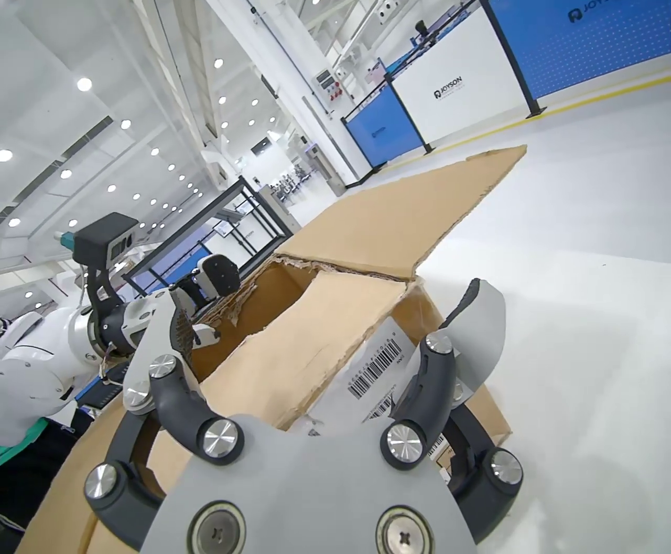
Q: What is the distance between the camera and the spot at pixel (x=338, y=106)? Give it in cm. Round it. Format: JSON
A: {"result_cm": 407}
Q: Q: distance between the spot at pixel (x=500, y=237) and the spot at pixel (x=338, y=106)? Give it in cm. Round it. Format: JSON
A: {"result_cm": 384}
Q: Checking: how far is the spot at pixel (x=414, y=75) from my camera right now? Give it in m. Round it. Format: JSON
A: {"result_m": 2.90}
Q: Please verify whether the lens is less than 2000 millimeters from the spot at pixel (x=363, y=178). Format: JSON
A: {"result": false}
